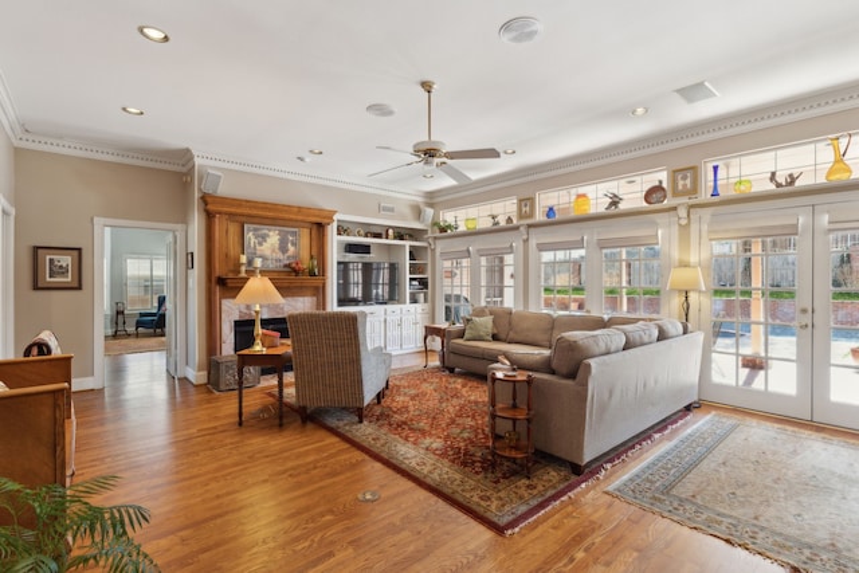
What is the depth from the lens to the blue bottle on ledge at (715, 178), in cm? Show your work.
Edge pixels: (715, 163), (714, 197)
True span across the view ≈ 34.5 cm
Span in the image = √((715 - 714)² + (197 - 163)²) = 34 px
Focal length ≈ 420 px
Depth = focal length · true span / span in the image = 420 · 34.5 / 34 = 426.2 cm
